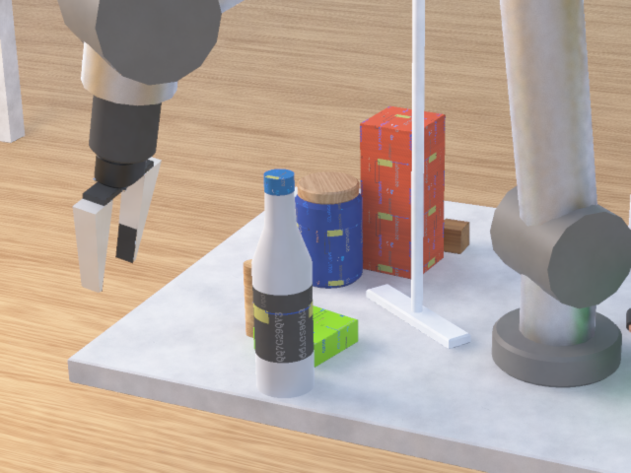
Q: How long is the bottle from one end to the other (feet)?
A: About 0.8 feet.
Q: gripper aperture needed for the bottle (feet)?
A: About 0.2 feet.
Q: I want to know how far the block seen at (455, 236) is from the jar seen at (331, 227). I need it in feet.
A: About 0.6 feet.
